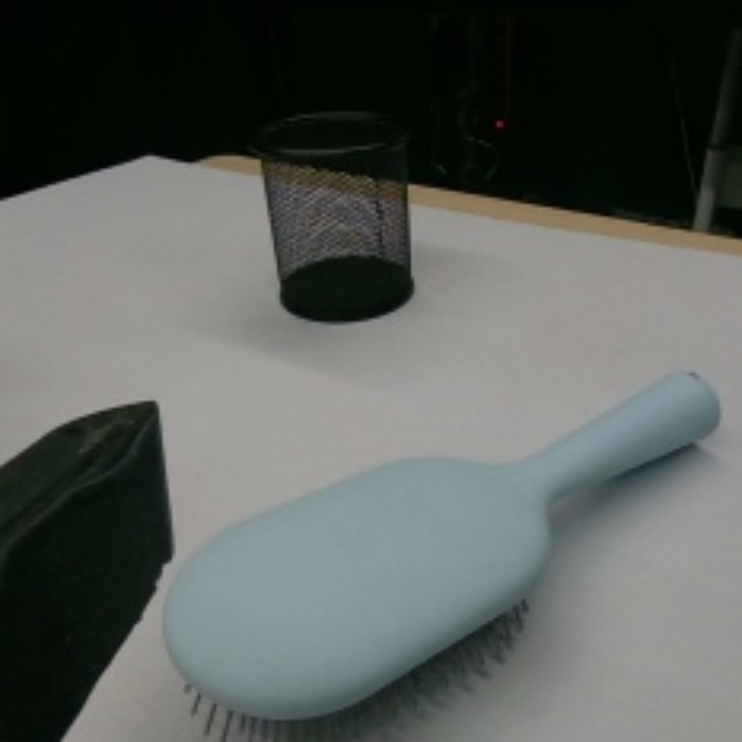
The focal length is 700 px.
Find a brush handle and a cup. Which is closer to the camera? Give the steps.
Brush handle: at (663, 418), depth ≈ 27.0 cm
Cup: at (332, 154), depth ≈ 34.7 cm
Comparison: 27.0 < 34.7
Closer to the camera: brush handle
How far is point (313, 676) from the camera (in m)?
0.164
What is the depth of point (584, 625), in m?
0.223
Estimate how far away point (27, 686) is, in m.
0.062
